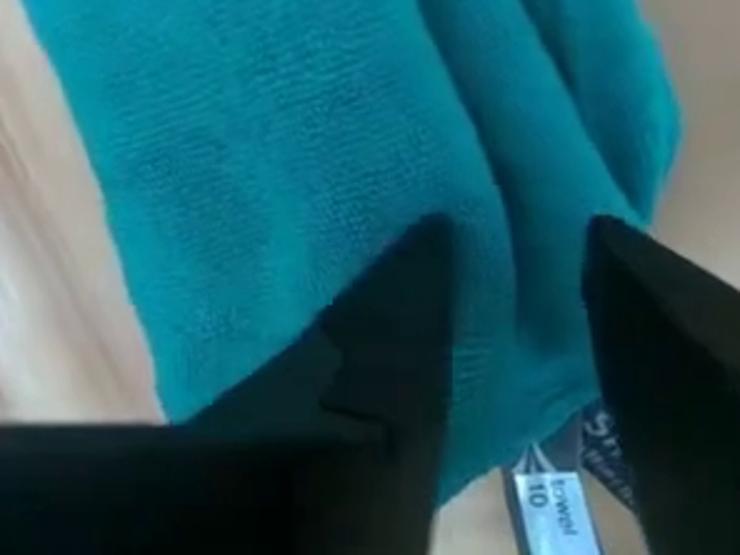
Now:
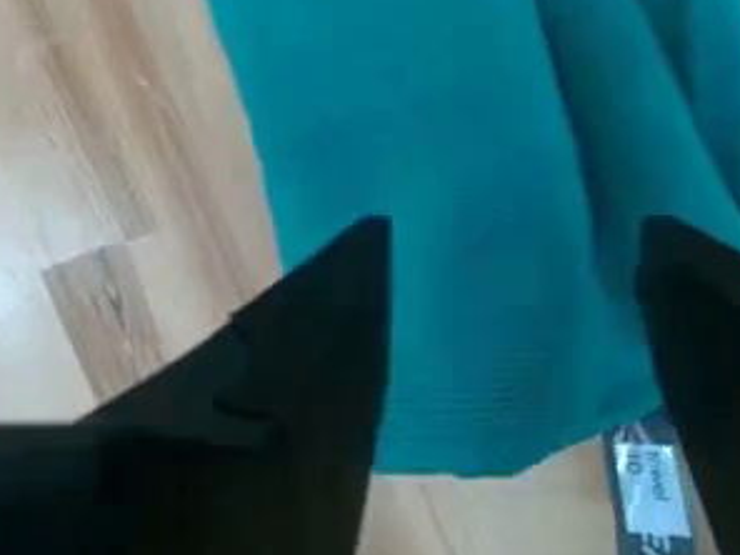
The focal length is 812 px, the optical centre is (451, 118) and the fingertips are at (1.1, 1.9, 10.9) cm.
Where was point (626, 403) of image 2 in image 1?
[533, 425]
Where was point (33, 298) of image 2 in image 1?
out of view
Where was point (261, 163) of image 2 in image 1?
[101, 188]
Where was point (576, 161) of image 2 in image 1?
[482, 154]
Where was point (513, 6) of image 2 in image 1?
out of view
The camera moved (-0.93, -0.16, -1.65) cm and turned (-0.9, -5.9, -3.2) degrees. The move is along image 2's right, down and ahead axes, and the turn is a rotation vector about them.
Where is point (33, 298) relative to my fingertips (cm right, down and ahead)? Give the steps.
Same point in image 1: out of view, so can't triangulate
Estimated depth ≈ 21.3 cm
Right of the camera ≈ -11.1 cm
Down from the camera ≈ 4.8 cm
Offset = (right, down, depth) - fingertips = (-11.1, 4.8, 21.3) - (1.1, 1.9, 10.9) = (-12.2, 2.9, 10.4) cm
Is that point where the fingertips would close? no
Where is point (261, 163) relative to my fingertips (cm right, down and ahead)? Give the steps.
Same point in image 1: (101, 188)
Lens distortion: small
With the camera's turn undone = (101, 188) rotated by (0.9, 5.9, 3.2) degrees = (194, 156)
Parallax in x = 194 - 261 = -67 px
Pixels from centre = 194 - 451 = -257 px
Depth = (focal length * move right - pixels from centre * move ahead) / parallax = (812 * (-0.93) - (-257) * (-1.65)) / (-67) = (-755.16 - 424.05) / (-67) = -1179.21 / (-67) = 17.6 cm
Right of the camera = (x - centre x) * depth / focal length = (261 - 451) * 17.6 / 812 = -4.1 cm
Down from the camera = (y - centre y) * depth / focal length = (163 - 118) * 17.6 / 812 = 1.0 cm
Offset = (right, down, depth) - fingertips = (-4.1, 1.0, 17.6) - (1.1, 1.9, 10.9) = (-5.2, -0.9, 6.7) cm
Is that point where the fingertips would close? no
